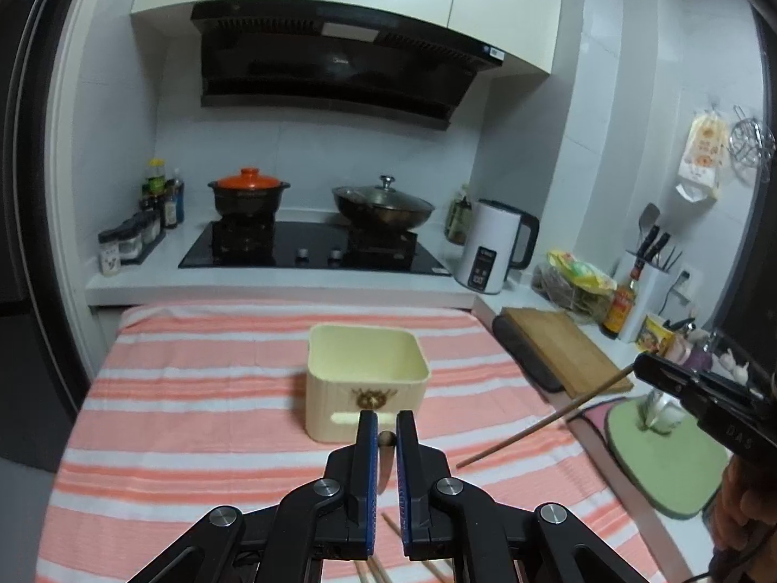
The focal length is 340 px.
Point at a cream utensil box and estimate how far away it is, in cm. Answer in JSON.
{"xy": [368, 367], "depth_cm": 54.7}
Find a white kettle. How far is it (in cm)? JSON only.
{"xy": [495, 253], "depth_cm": 82.6}
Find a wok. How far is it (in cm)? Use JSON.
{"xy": [384, 207], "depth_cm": 86.1}
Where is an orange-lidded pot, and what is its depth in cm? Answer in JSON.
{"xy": [248, 194], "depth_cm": 80.0}
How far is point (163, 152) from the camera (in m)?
0.89
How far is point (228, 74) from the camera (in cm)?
71.6
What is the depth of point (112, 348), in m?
0.51
